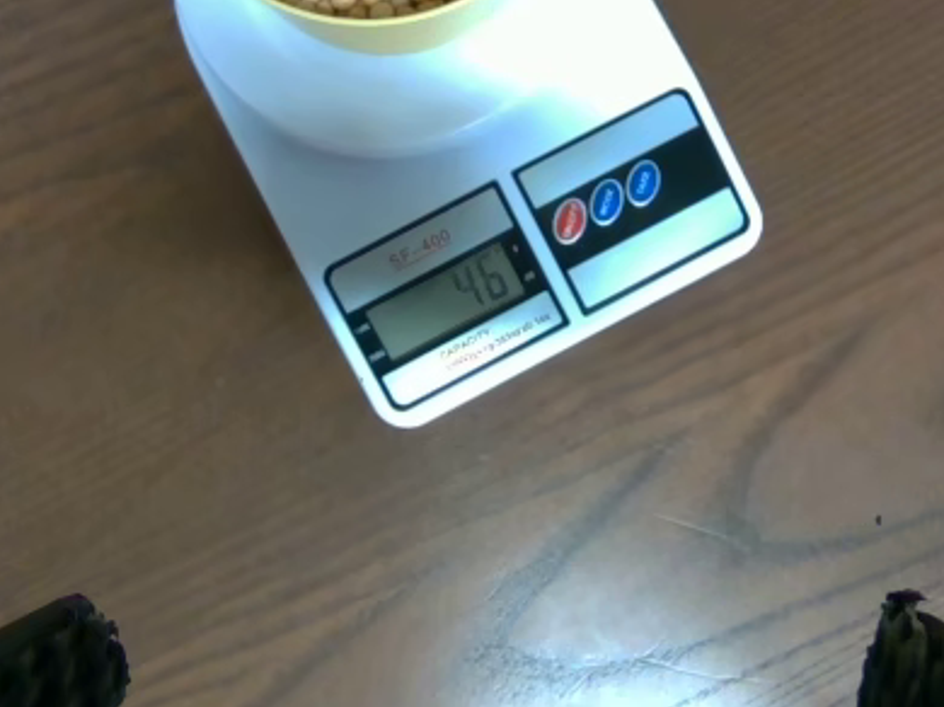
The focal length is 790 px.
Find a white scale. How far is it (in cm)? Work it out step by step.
Pixel: (485, 243)
Endpoints: (264, 200), (651, 0)
Apparent size = sqrt((651 - 264)**2 + (200 - 0)**2) = 436 px
Real size ~ 15.0 cm
Depth = focal length * real size / apparent size = 790 * 15.0 / 436 = 27.2 cm
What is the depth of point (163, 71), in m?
0.292
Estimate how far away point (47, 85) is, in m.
0.292
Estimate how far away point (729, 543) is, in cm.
28.3
